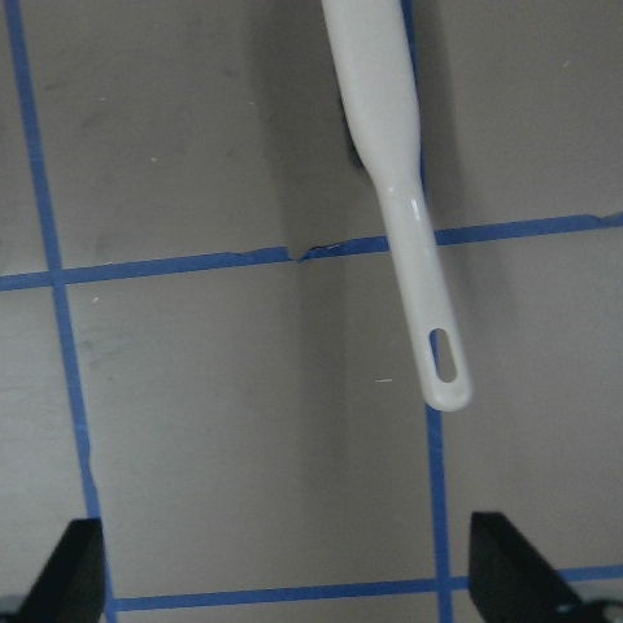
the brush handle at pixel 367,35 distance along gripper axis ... 165 mm
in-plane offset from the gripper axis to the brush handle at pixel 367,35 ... right 54 mm, up 186 mm
